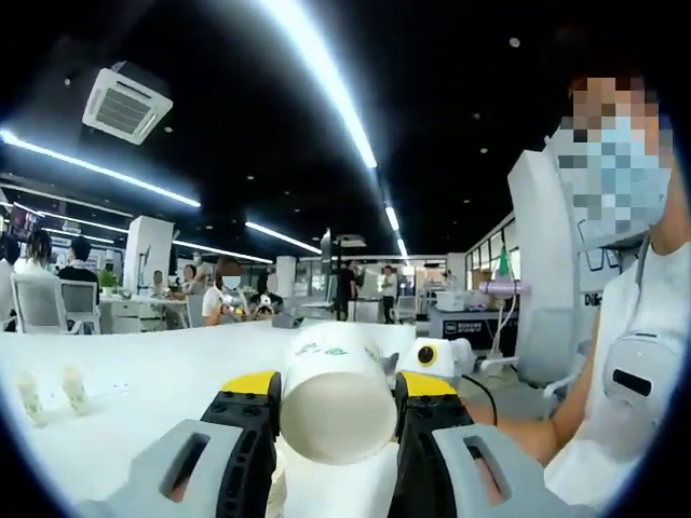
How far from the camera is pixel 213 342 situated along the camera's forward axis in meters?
0.86

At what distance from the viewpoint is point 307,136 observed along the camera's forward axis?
2355 mm

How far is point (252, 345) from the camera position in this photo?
898 mm

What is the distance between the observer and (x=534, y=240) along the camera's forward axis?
1790 millimetres

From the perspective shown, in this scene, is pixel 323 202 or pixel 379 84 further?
pixel 323 202

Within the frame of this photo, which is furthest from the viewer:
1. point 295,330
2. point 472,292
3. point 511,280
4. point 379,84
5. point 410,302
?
point 410,302

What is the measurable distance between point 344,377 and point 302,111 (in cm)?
255.4

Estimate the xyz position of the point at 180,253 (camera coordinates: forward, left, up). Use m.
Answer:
(4.889, 4.281, 0.442)

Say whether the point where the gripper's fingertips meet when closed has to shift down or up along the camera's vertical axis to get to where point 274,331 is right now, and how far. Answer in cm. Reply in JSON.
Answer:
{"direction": "down", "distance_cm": 30.8}

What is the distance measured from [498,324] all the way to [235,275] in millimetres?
2909

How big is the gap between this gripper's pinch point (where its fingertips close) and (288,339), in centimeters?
104.5

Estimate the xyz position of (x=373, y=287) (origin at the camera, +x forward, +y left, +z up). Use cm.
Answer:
(542.0, -69.1, -42.2)

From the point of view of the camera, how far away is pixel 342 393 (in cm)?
8.0

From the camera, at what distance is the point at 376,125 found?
2125 mm

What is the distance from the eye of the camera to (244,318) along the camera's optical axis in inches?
59.88

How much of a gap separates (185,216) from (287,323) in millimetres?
4799

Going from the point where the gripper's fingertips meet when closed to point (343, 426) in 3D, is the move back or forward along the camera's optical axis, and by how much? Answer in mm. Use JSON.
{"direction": "back", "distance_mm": 45}

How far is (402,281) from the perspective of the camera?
557.8 centimetres

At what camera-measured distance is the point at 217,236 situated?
5284mm

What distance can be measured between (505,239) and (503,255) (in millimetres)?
2419

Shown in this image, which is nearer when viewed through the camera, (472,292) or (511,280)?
(511,280)

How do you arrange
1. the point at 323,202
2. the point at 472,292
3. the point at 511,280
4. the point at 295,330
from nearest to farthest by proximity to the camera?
the point at 295,330, the point at 511,280, the point at 472,292, the point at 323,202

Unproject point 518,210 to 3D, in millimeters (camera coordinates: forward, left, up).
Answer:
(2127, -2137, 721)

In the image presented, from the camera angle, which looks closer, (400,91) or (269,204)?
(400,91)

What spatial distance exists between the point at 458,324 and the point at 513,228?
2.62 m

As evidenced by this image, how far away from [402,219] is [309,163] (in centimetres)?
250.7

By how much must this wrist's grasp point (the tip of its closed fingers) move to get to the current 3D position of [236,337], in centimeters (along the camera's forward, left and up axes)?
(89.8, 53.3, -28.6)
